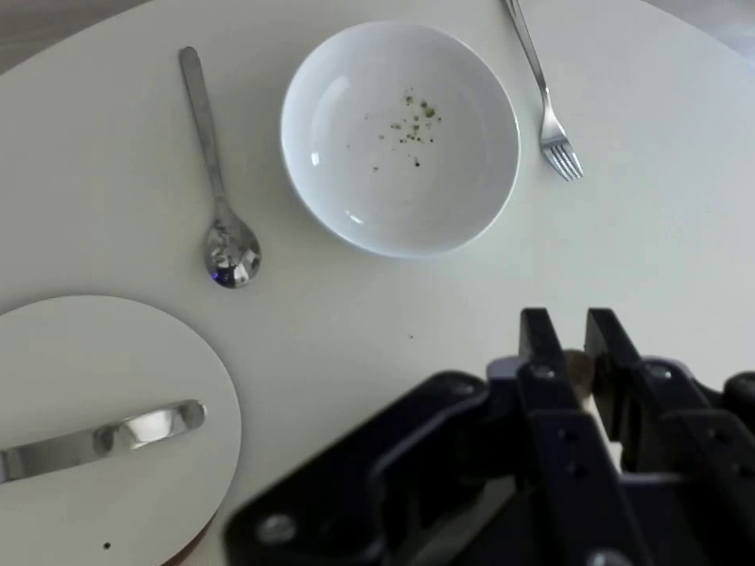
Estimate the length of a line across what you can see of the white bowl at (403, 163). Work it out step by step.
True span ≈ 17.9 cm
Opposite edges: (281, 139), (518, 139)
Span in the image = 518 − 281 = 237 px
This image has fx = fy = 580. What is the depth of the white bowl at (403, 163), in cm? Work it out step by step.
Distance from the camera = focal length × true span ÷ span in the image = 580 × 17.9 ÷ 237 = 43.8 cm
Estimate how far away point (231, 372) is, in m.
0.44
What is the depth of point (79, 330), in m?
0.40
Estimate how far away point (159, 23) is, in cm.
42.9
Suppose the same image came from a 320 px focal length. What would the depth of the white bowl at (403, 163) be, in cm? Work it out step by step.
Distance from the camera = focal length × true span ÷ span in the image = 320 × 17.9 ÷ 237 = 24.2 cm
